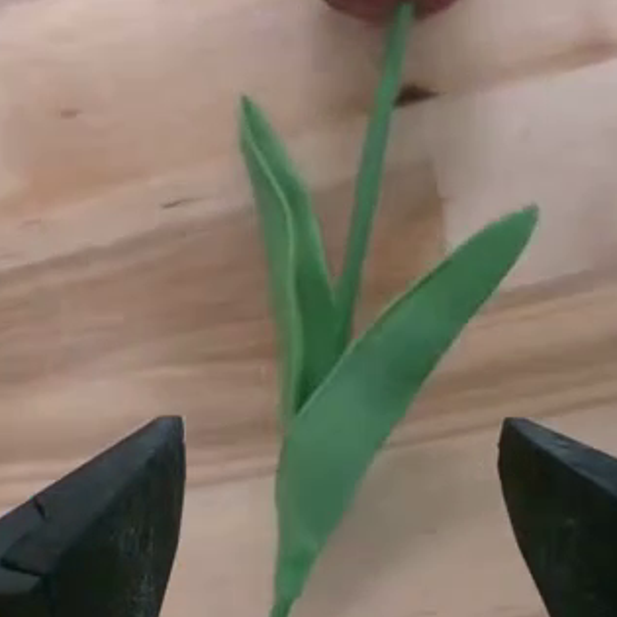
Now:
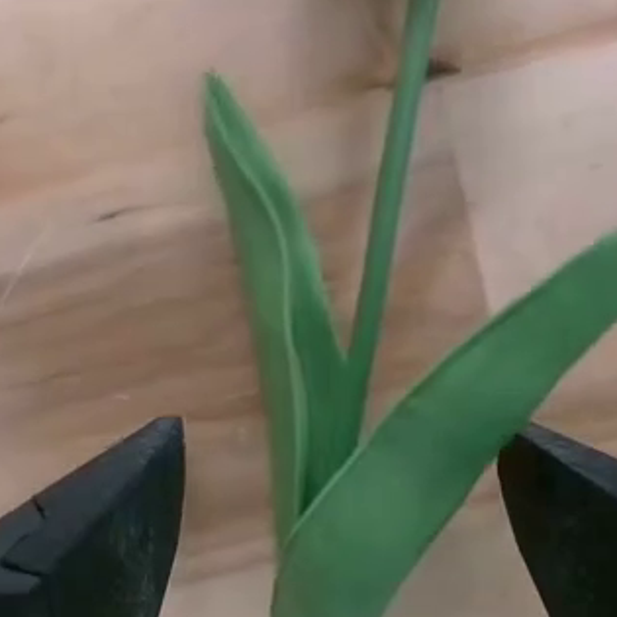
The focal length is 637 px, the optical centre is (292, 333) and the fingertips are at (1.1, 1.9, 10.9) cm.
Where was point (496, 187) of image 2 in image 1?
[465, 186]
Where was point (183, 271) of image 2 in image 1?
[223, 246]
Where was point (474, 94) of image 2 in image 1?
[449, 115]
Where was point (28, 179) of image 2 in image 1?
[116, 176]
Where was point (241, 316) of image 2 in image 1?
[262, 282]
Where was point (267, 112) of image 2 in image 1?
[291, 126]
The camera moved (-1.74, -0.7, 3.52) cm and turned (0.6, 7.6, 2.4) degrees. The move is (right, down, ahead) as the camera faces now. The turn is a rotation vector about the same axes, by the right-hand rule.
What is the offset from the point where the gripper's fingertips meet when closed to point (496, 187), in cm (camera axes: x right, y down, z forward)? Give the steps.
Same point in image 1: (465, 186)
Lens distortion: small
With the camera's turn undone = (465, 186) rotated by (-0.6, -7.6, -2.4) degrees = (371, 192)
Disparity in x = 371 - 496 = -125 px
Pixels from centre = 371 - 292 = 79 px
Depth = (focal length * move right - pixels from centre * move ahead) / disparity = (637 * (-1.74) - 79 * 3.52) / (-125) = (-1108.38 - 278.08) / (-125) = -1386.46 / (-125) = 11.1 cm
Right of the camera = (x - centre x) * depth / focal length = (496 - 292) * 11.1 / 637 = 3.6 cm
Down from the camera = (y - centre y) * depth / focal length = (187 - 333) * 11.1 / 637 = -2.5 cm
Offset = (right, down, depth) - fingertips = (3.6, -2.5, 11.1) - (1.1, 1.9, 10.9) = (2.5, -4.4, 0.2) cm
Between the fingers? no
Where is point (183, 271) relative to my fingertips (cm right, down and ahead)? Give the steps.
Same point in image 1: (223, 246)
Lens distortion: small
With the camera's turn undone = (223, 246) rotated by (-0.6, -7.6, -2.4) degrees = (132, 256)
Disparity in x = 132 - 183 = -51 px
Pixels from centre = 132 - 292 = -160 px
Depth = (focal length * move right - pixels from centre * move ahead) / disparity = (637 * (-1.74) - (-160) * 3.52) / (-51) = (-1108.38 - (-563.2)) / (-51) = -545.18 / (-51) = 10.7 cm
Right of the camera = (x - centre x) * depth / focal length = (183 - 292) * 10.7 / 637 = -1.8 cm
Down from the camera = (y - centre y) * depth / focal length = (271 - 333) * 10.7 / 637 = -1.0 cm
Offset = (right, down, depth) - fingertips = (-1.8, -1.0, 10.7) - (1.1, 1.9, 10.9) = (-2.9, -2.9, -0.2) cm
Between the fingers? no
